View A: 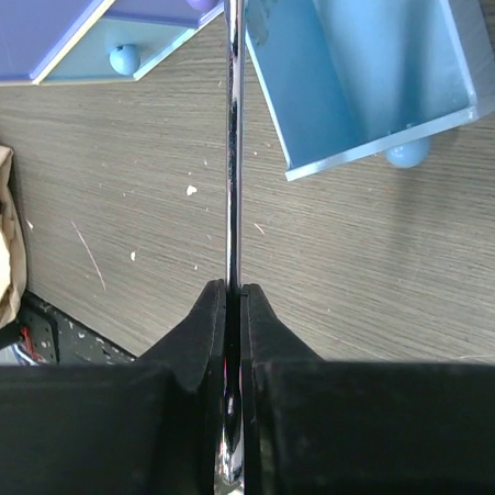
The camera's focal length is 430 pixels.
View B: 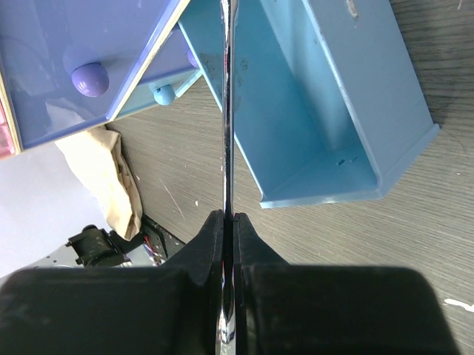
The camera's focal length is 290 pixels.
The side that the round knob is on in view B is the left.
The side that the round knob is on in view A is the left.
